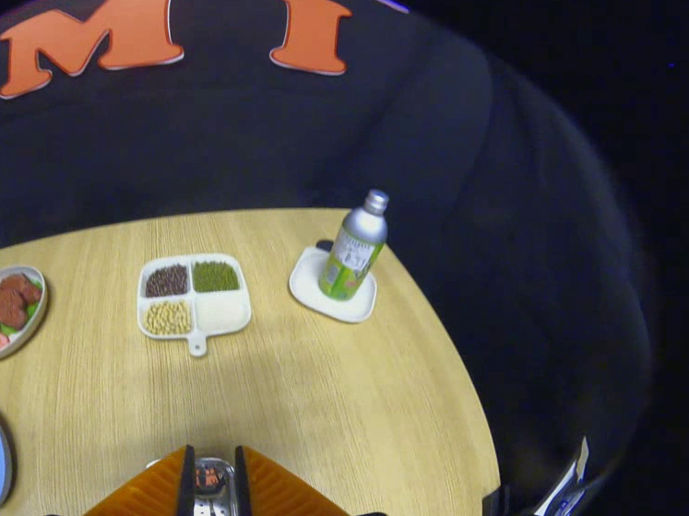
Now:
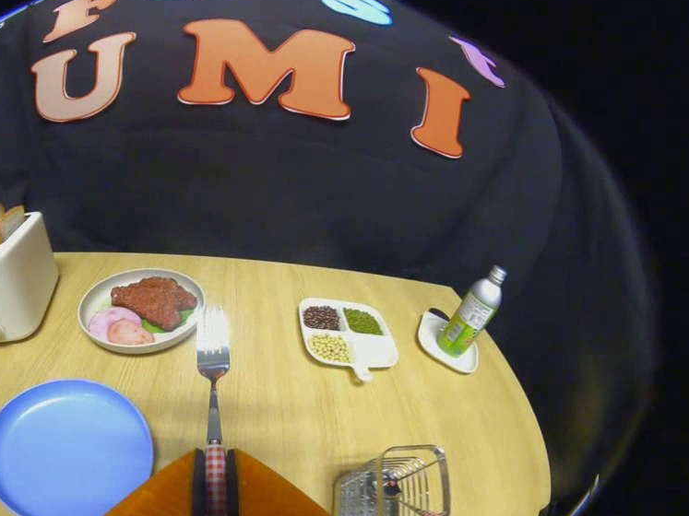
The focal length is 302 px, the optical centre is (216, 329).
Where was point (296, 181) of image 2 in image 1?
[135, 132]
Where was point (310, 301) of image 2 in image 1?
[155, 264]
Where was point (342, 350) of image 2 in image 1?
[180, 318]
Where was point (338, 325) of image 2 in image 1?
[183, 287]
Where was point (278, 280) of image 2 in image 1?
[131, 245]
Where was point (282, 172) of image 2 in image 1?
[118, 128]
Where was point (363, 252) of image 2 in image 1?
[239, 189]
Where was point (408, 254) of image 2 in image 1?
[295, 183]
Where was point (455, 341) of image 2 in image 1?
[335, 283]
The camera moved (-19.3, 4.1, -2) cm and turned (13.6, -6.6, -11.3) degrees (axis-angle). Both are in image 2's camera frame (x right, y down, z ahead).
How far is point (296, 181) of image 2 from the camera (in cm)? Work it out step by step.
In image 1: (135, 132)
Lens distortion: too large to triangulate
Depth by eye ≈ 56.3 cm
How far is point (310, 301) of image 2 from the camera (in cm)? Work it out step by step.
In image 1: (155, 264)
Lens distortion: too large to triangulate
Depth by eye ≈ 52.3 cm
